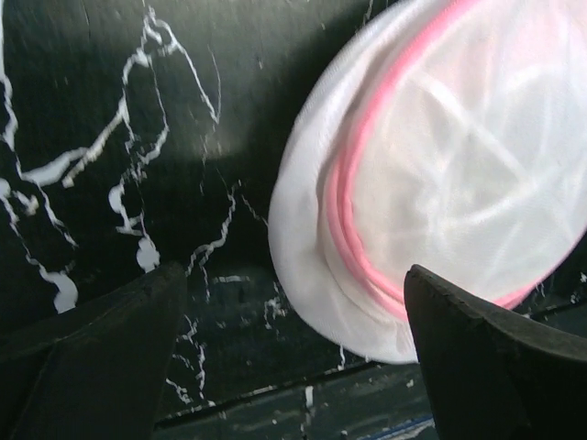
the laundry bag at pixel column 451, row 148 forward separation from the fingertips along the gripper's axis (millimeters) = 32
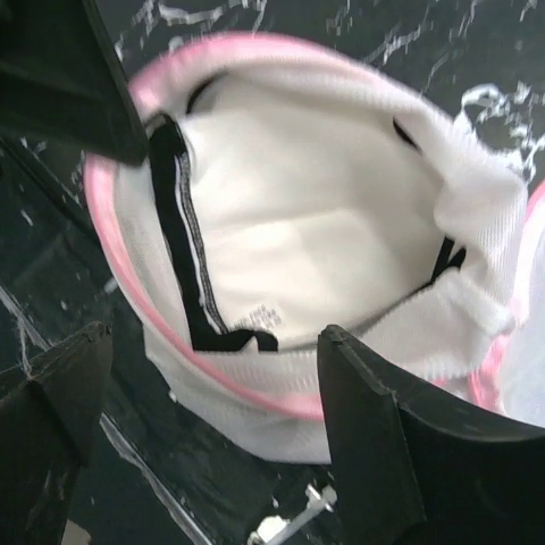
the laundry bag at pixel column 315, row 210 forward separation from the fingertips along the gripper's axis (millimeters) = 95
